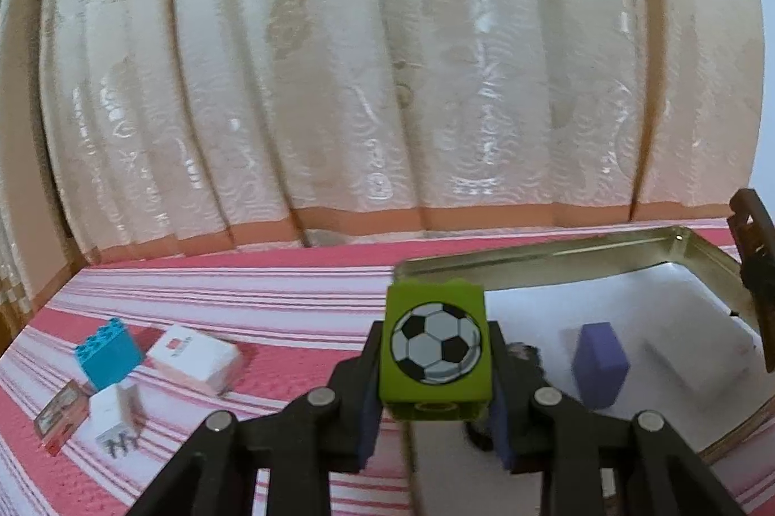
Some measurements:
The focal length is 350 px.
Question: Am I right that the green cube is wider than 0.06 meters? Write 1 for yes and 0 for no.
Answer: 0

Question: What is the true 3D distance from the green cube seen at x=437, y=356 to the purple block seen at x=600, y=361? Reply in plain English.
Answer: distance from the green cube seen at x=437, y=356 to the purple block seen at x=600, y=361 is roughly 0.119 meters

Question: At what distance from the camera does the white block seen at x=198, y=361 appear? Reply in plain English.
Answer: Seen from the camera, the white block seen at x=198, y=361 lies at a depth of 0.194 meters.

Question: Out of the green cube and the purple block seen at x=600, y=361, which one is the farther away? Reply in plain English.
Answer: Comparing how far the green cube and the purple block seen at x=600, y=361 are from the camera, the farther is the purple block.

